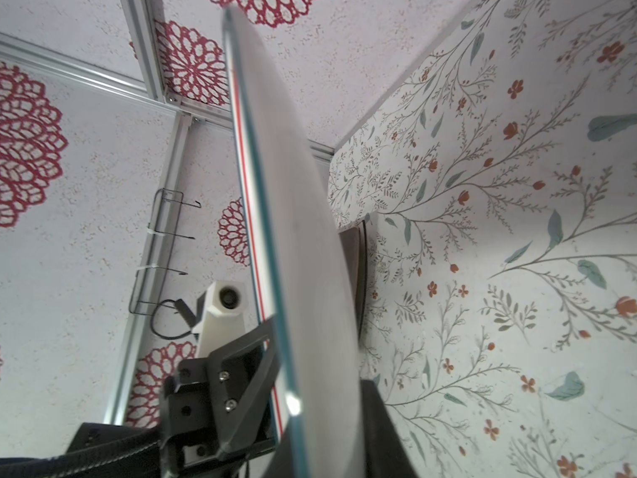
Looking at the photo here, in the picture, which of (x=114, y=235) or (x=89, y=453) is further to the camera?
(x=114, y=235)

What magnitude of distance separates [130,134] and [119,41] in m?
0.170

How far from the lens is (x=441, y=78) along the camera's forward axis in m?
0.372

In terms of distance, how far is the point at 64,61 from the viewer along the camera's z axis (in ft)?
1.989

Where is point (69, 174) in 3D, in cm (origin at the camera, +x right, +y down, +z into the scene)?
(-49.9, -12.3, 60.9)

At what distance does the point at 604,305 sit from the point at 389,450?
0.679 ft

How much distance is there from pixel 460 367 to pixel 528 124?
0.228m

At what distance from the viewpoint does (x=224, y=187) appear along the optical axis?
28.15 inches

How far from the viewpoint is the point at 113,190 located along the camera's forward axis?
0.630 meters

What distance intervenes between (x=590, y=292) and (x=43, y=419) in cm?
81.9

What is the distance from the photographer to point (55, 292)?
57.8 cm

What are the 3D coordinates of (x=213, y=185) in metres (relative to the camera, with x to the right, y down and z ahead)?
(-0.251, -0.122, 0.706)

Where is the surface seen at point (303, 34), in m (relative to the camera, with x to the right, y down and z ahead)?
(-0.022, -0.320, 0.468)

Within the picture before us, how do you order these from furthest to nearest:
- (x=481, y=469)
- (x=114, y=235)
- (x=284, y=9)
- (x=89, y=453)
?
(x=114, y=235), (x=284, y=9), (x=481, y=469), (x=89, y=453)

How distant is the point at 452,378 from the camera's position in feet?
0.916

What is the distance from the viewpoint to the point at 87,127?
62.9 cm

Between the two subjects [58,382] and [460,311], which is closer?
[460,311]

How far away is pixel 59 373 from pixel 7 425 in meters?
0.092

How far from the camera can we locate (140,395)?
0.604m

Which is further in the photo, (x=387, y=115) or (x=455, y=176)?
(x=387, y=115)

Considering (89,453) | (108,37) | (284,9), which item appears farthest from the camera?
(108,37)

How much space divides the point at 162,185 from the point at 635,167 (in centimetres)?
72.5

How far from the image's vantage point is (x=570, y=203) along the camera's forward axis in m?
0.201
